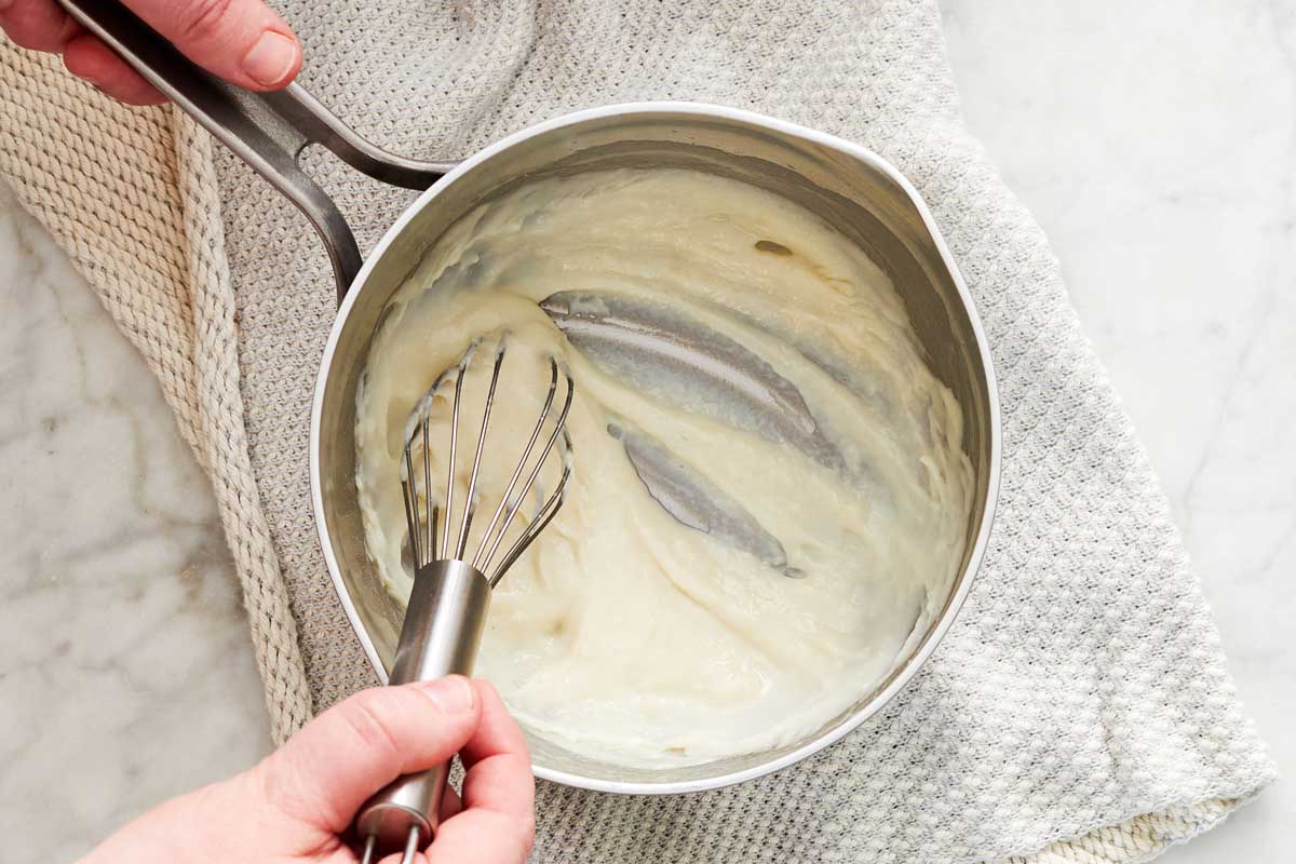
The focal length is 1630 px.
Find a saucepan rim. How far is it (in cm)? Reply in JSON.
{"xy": [771, 127], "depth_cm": 41.4}
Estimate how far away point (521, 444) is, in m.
0.479
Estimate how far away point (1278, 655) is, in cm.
50.6
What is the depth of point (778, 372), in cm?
48.6
